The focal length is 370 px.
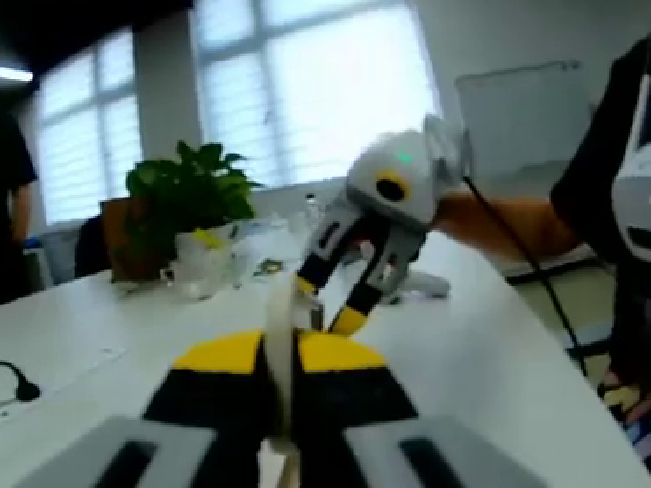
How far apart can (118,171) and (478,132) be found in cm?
298.0

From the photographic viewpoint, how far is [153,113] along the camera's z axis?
2.703 m

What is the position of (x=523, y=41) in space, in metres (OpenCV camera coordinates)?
(1.485, -1.340, 2.071)

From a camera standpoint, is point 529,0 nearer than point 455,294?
No

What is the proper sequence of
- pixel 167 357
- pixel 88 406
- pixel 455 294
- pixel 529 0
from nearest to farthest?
pixel 88 406, pixel 167 357, pixel 455 294, pixel 529 0

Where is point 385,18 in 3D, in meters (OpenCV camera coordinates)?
(0.473, -1.574, 2.255)

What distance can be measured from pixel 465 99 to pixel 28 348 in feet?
8.231

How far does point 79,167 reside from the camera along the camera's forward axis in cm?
300.1

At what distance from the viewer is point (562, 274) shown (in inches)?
93.73

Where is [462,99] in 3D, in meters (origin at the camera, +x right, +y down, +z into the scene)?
(0.932, -0.908, 2.187)

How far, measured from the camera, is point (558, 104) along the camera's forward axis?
2049mm

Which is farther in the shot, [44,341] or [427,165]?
[44,341]

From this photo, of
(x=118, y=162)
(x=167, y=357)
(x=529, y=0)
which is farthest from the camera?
(x=118, y=162)

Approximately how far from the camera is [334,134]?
2496mm

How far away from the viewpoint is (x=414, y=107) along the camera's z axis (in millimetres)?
2346

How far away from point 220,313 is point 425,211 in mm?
487

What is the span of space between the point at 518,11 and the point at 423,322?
2660 millimetres

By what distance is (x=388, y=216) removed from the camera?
0.991 ft

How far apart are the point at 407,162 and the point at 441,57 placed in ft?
7.986

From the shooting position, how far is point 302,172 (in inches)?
102.16

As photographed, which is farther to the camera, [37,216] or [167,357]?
[37,216]

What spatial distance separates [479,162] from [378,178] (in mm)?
2251

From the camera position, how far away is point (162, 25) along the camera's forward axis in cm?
253.6
